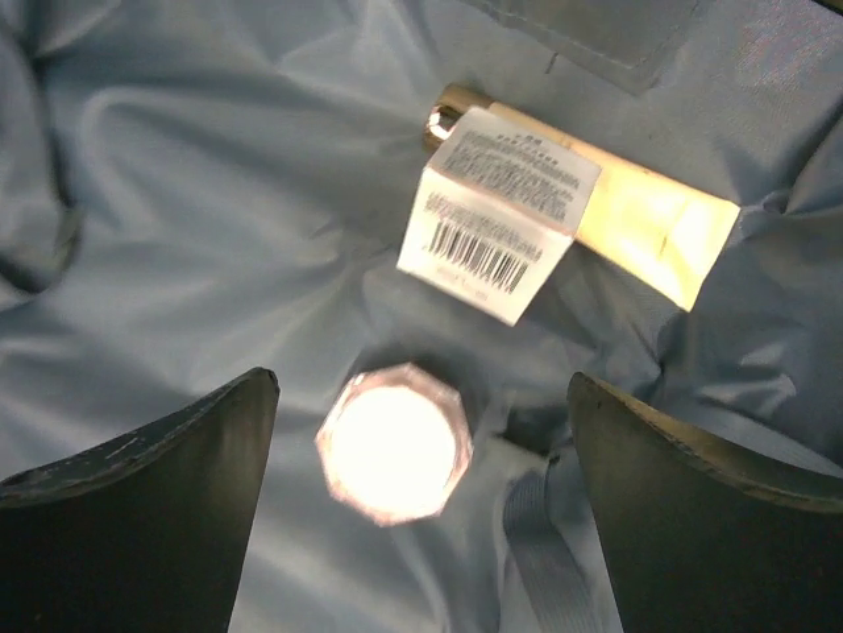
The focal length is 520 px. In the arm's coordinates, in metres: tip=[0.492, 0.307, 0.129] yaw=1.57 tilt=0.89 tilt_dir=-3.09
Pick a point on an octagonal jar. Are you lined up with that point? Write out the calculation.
Octagonal jar: at (395, 446)
Spot straight below the gripper: (435, 368)
Gap right in the picture ≈ -0.017 m
Gap up in the picture ≈ -0.032 m
Picture right, in the arm's axes = (cos(yaw), sin(yaw)) = (cos(1.57), sin(1.57)) = (0.001, 1.000)
Picture up, in the arm's axes = (-sin(yaw), cos(yaw)) = (-1.000, 0.001)
Move = gap right * picture right + gap up * picture up = -0.017 * (0.001, 1.000) + (-0.032) * (-1.000, 0.001) = (0.032, -0.017) m
New position = tip + move = (0.492, 0.307) + (0.032, -0.017) = (0.524, 0.290) m
Distance to move = sqrt(0.032^2 + (-0.017)^2) = 0.036 m
Lined up (within 0.02 m)? 0.036 >= 0.02, so no
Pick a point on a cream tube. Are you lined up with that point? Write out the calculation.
Cream tube: at (647, 226)
Spot straight below the gripper: (435, 368)
Gap right in the picture ≈ 0.093 m
Gap up in the picture ≈ 0.062 m
Picture right, in the arm's axes = (cos(yaw), sin(yaw)) = (cos(1.57), sin(1.57)) = (0.001, 1.000)
Picture up, in the arm's axes = (-sin(yaw), cos(yaw)) = (-1.000, 0.001)
Move = gap right * picture right + gap up * picture up = 0.093 * (0.001, 1.000) + 0.062 * (-1.000, 0.001) = (-0.062, 0.093) m
New position = tip + move = (0.492, 0.307) + (-0.062, 0.093) = (0.430, 0.400) m
Distance to move = sqrt((-0.062)^2 + 0.093^2) = 0.112 m
Lined up (within 0.02 m)? 0.112 >= 0.02, so no
